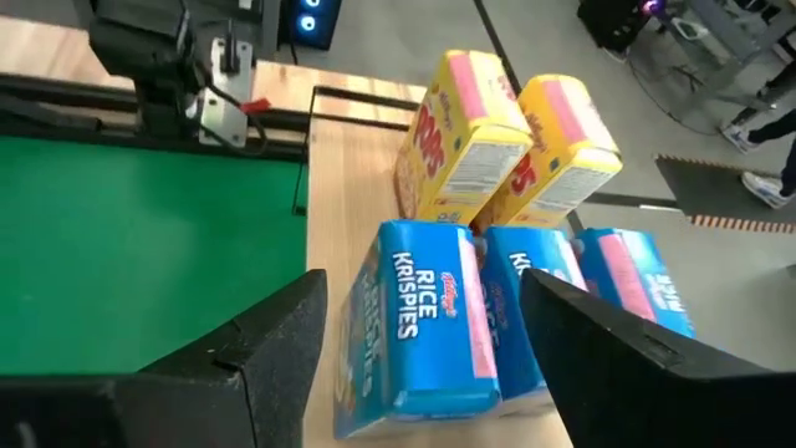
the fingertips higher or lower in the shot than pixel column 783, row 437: higher
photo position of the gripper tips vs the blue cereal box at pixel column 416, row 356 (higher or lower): higher
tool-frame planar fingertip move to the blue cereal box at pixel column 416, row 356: 3 mm left and 35 mm down
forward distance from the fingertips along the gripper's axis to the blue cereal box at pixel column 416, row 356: 18 mm
